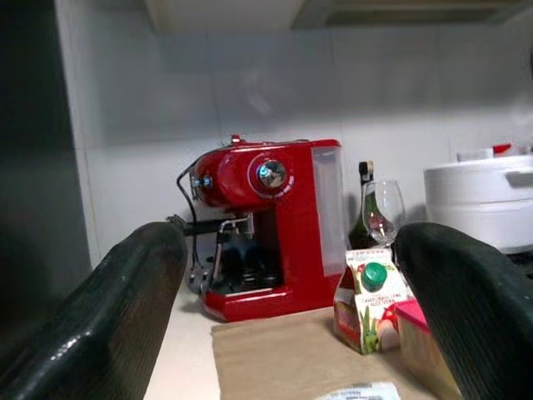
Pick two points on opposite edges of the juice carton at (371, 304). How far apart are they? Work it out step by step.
Actual span ≈ 12.0 cm
Endpoints: (371, 249), (371, 352)
Span in the image = 352 − 249 = 103 px
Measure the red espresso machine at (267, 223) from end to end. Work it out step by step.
Actual span ≈ 27.1 cm
Endpoints: (263, 143), (272, 315)
Span in the image = √((272 − 263)² + (315 − 143)²) = 172 px
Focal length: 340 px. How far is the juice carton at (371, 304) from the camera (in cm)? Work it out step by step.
Distance from the camera = focal length × actual span / span in the image = 340 × 12.0 / 103 = 39.6 cm
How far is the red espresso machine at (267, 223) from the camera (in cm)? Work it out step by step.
Distance from the camera = focal length × actual span / span in the image = 340 × 27.1 / 172 = 53.6 cm
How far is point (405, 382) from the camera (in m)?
0.33
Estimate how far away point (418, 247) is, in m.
0.09
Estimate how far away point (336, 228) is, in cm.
57.1
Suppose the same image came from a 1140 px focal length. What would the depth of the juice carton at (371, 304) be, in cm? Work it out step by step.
Distance from the camera = focal length × actual span / span in the image = 1140 × 12.0 / 103 = 132.8 cm
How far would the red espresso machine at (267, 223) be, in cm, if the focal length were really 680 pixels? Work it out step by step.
Distance from the camera = focal length × actual span / span in the image = 680 × 27.1 / 172 = 107.1 cm
